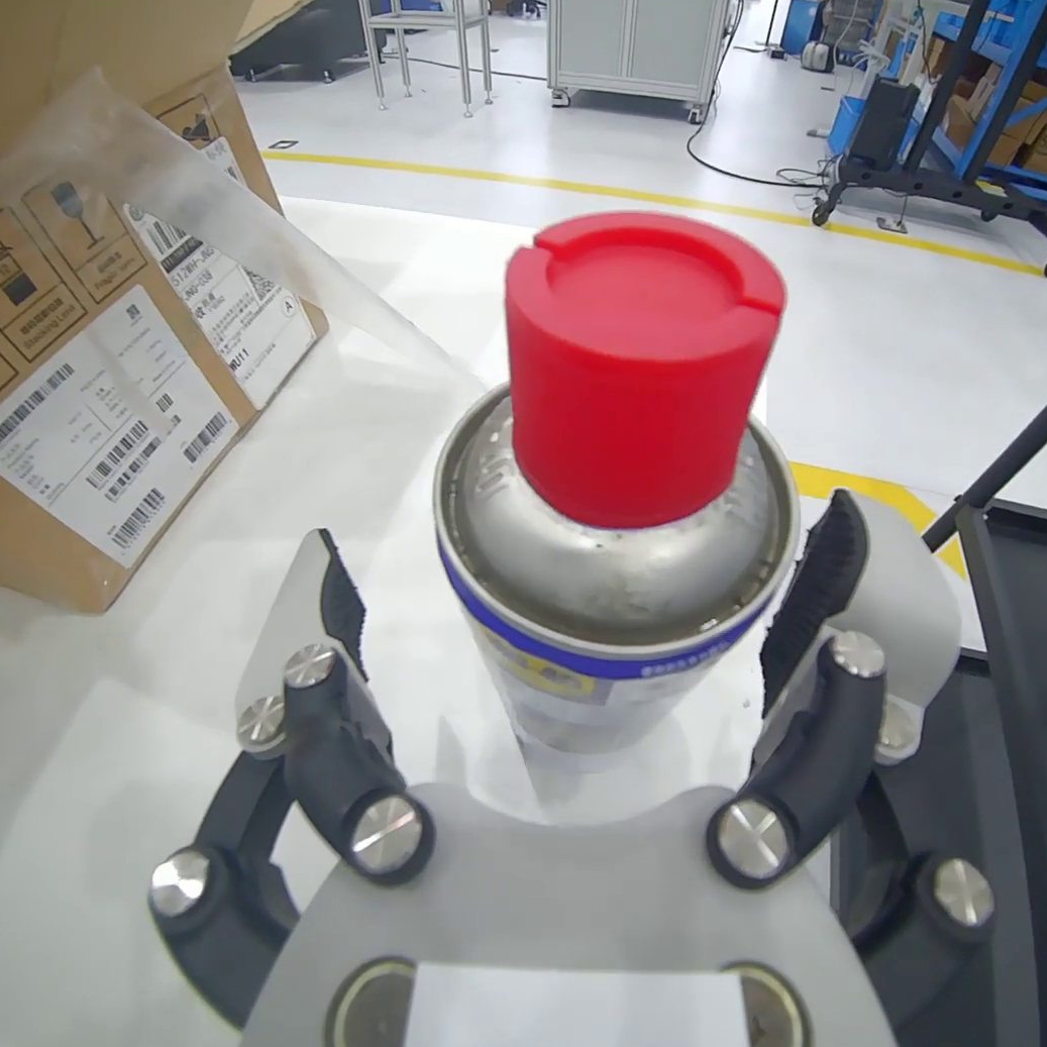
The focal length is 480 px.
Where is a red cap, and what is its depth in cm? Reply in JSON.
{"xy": [640, 322], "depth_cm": 5.3}
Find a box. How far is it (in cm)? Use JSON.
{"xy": [119, 351], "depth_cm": 20.5}
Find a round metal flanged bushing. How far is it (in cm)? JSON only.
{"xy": [178, 884], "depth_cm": 5.9}
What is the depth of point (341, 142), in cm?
246.9
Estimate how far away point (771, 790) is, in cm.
6.3
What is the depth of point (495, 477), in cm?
7.8
